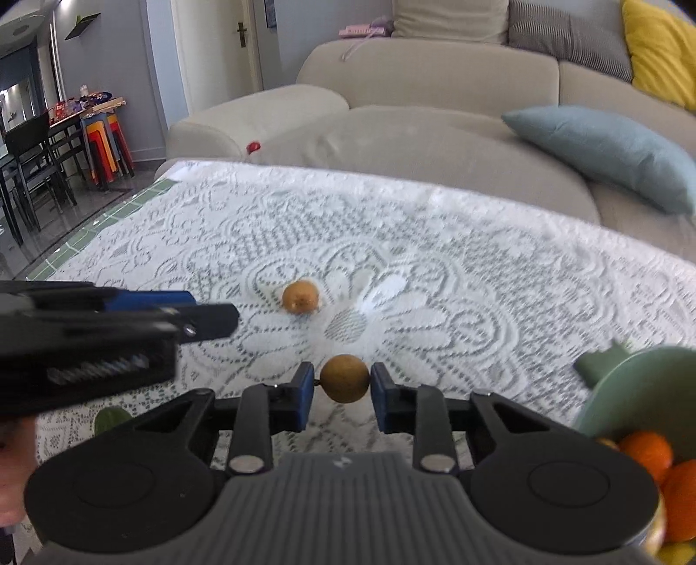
Operator: Is the small brown fruit near <300, 297> less wide than 0.05 meters?
Robot: Yep
Operator: How must the yellow-green fruit near <344, 379> translate in the camera frame (left/right, up/down, forward/back) to arrive where the small brown fruit near <300, 297> is? Report lengths in m.
Robot: left: 0.032 / up: 0.033 / forward: 0.107
